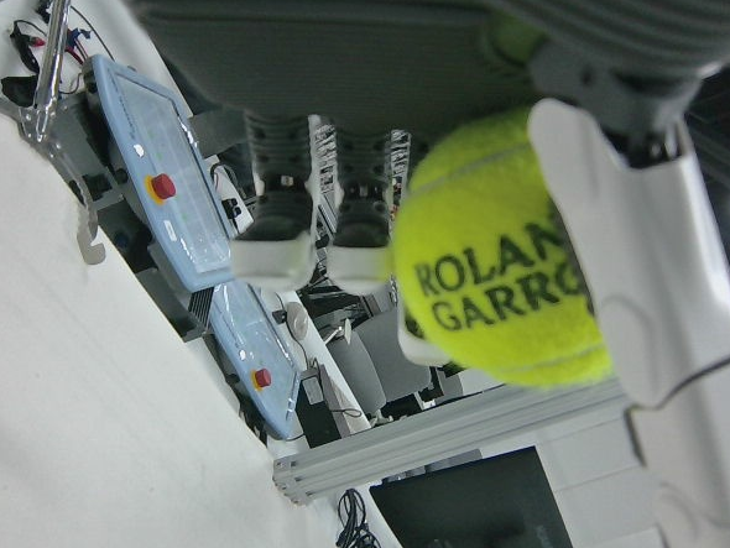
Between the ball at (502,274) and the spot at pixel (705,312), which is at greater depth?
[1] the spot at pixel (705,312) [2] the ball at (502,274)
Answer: 2
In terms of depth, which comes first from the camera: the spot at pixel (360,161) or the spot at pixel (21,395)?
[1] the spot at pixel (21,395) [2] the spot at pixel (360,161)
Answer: 2
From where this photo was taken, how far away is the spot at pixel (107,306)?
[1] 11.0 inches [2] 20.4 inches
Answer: 2
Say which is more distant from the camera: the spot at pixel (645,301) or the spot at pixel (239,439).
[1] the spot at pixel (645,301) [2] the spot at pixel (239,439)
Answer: 2
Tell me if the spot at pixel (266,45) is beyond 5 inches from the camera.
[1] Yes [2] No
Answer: 2
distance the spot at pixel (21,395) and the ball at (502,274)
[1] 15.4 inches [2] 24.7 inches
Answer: 1
